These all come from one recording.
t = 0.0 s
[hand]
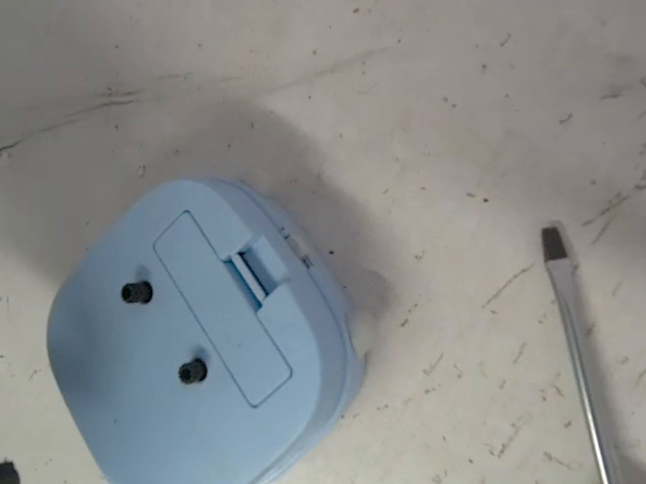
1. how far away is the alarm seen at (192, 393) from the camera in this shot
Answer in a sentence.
Relative to the camera, the alarm seen at (192, 393) sits at a depth of 18.9 cm.
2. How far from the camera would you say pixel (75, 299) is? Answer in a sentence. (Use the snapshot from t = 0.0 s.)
Pixel (75, 299) sits 20.5 cm from the camera.
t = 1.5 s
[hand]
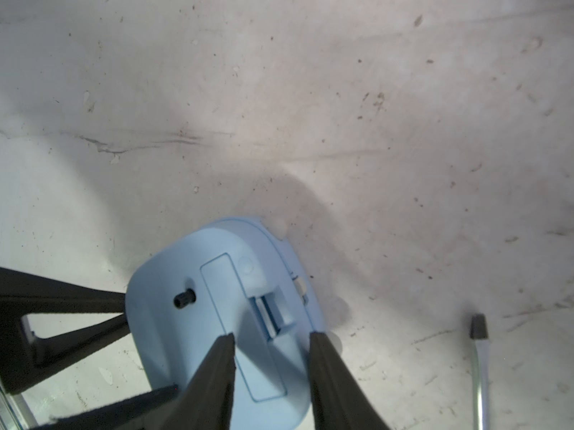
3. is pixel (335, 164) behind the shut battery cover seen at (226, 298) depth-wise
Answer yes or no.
Yes
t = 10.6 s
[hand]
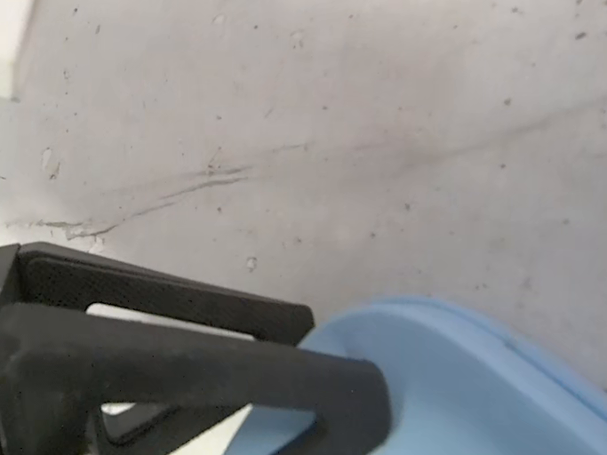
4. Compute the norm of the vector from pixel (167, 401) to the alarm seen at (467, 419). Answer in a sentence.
In the real scene, pixel (167, 401) and the alarm seen at (467, 419) are separated by 5.8 cm, point to point.
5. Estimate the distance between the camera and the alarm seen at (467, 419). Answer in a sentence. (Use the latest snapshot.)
The picture puts the alarm seen at (467, 419) at a depth of 13.0 cm.
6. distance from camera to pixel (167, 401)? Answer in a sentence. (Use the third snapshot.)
Relative to the camera, pixel (167, 401) sits at a depth of 10.4 cm.
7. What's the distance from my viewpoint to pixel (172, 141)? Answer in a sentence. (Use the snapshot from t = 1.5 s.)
Pixel (172, 141) lies at roughly 15.2 cm from the camera.
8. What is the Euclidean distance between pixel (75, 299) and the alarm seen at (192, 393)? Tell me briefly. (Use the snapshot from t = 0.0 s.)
Straight-line distance, pixel (75, 299) to the alarm seen at (192, 393): 5.2 cm.
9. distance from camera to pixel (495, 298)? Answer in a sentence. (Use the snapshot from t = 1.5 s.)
Measured from the camera, pixel (495, 298) is 10.9 cm away.
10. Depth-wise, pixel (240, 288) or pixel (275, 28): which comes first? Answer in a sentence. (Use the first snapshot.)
The nearer to the camera, of pixel (240, 288) and pixel (275, 28), is pixel (240, 288).
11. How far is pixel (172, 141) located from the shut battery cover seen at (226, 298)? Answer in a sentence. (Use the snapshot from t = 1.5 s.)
The shut battery cover seen at (226, 298) lies at a distance from pixel (172, 141) of about 10.4 cm.
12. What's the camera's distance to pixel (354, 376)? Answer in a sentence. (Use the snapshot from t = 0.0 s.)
The distance from the camera to pixel (354, 376) is 19.6 cm.
